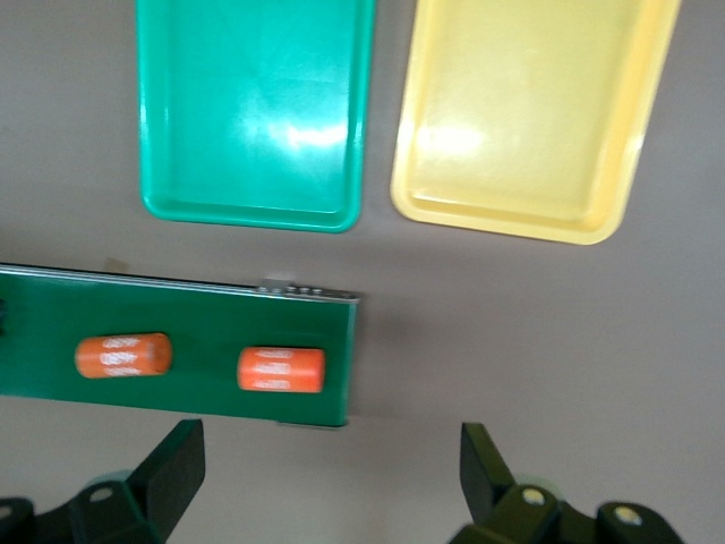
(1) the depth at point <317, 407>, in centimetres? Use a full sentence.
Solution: Point <317, 407> has a depth from the camera of 50.9 centimetres.
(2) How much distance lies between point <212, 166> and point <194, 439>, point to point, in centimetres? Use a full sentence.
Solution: In the real scene, point <212, 166> and point <194, 439> are separated by 43.4 centimetres, point to point.
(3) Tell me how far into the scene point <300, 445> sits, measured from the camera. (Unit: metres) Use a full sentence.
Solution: Measured from the camera, point <300, 445> is 0.592 metres away.
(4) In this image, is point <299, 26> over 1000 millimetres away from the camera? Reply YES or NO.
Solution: NO.
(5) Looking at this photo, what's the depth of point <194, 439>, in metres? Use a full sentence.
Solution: Looking through the camera, point <194, 439> is about 0.143 metres away.
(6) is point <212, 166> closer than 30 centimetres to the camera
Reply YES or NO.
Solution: NO.
